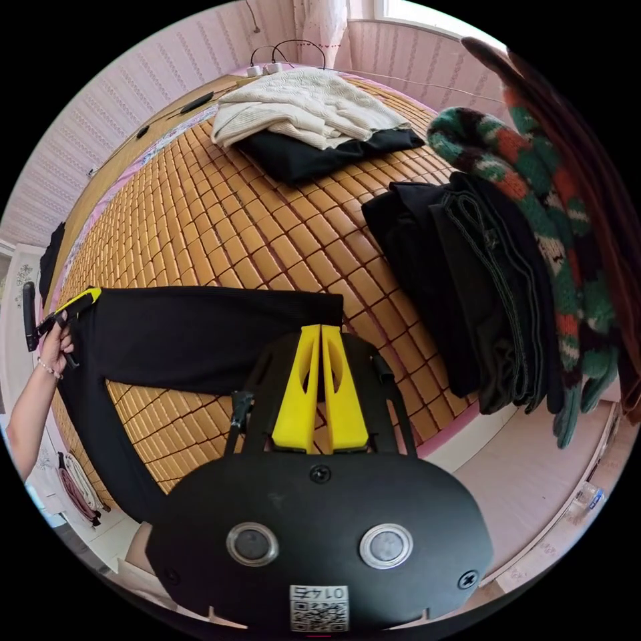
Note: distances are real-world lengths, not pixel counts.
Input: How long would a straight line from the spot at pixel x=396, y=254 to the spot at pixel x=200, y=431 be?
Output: 0.295 m
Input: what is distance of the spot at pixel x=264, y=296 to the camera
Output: 0.184 m
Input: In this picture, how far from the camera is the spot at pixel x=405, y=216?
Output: 0.149 m
